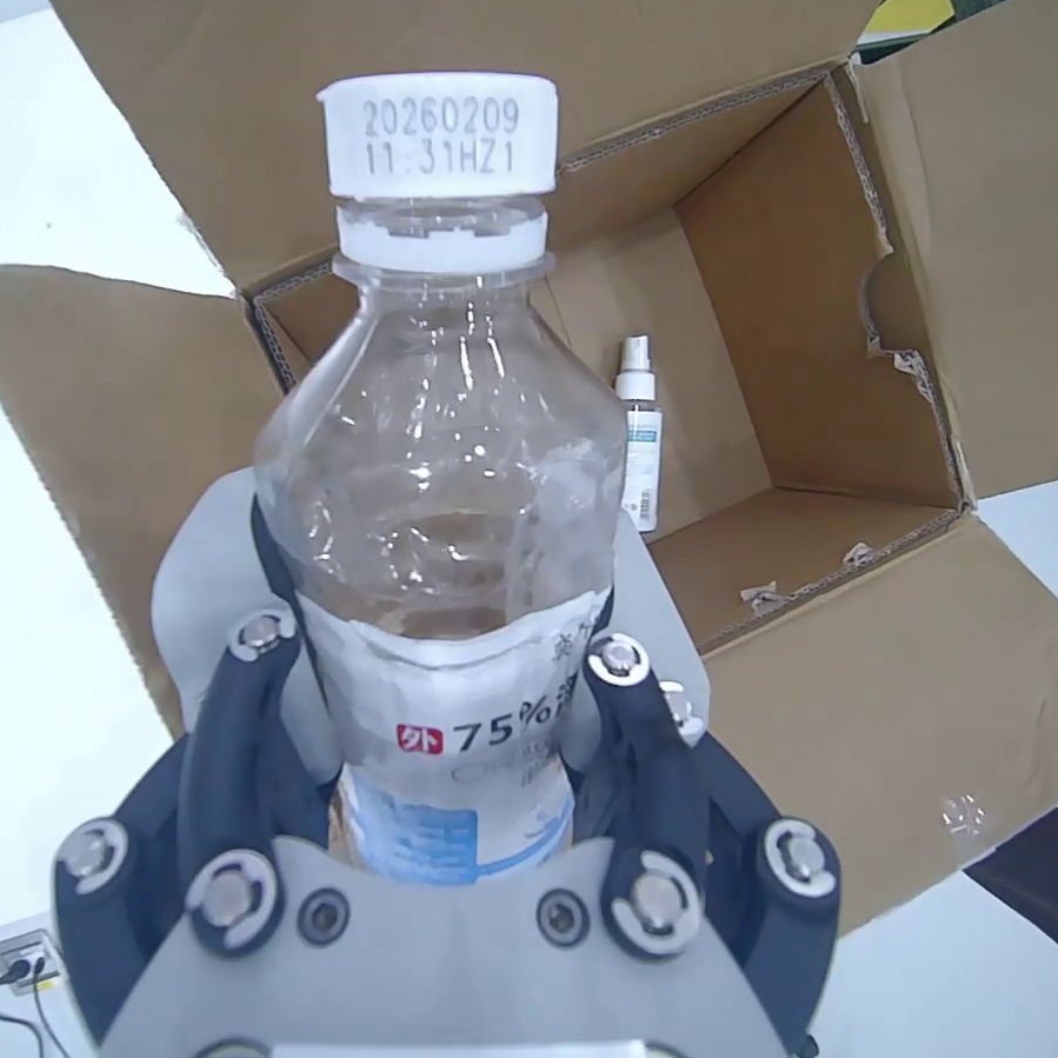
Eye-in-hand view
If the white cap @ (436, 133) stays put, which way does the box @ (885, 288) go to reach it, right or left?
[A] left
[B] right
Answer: A
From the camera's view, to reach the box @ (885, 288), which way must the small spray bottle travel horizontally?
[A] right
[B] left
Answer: A
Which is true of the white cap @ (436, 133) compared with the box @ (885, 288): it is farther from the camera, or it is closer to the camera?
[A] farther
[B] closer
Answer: B
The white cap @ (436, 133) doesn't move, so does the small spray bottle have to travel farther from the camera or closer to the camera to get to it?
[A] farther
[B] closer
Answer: B
